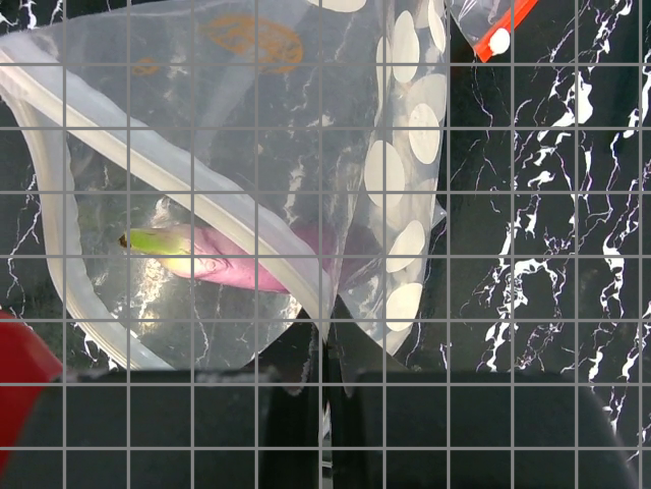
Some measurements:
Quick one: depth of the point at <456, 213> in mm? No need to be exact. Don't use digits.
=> three hundred thirty-six millimetres
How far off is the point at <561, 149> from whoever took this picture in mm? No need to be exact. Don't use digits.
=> three hundred twenty-eight millimetres
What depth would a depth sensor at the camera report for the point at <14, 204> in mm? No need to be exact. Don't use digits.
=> three hundred fourteen millimetres
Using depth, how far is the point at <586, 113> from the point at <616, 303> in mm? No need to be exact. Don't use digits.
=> one hundred seventy-six millimetres
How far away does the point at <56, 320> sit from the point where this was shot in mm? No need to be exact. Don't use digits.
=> three hundred forty millimetres
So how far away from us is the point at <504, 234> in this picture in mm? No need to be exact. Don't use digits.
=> three hundred forty-three millimetres
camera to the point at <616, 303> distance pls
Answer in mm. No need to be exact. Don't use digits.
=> three hundred sixty-six millimetres
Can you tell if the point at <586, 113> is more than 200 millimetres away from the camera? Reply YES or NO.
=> YES
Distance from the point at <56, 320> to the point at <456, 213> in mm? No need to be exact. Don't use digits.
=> three hundred fifty-five millimetres
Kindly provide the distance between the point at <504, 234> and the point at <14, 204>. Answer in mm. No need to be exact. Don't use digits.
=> four hundred four millimetres
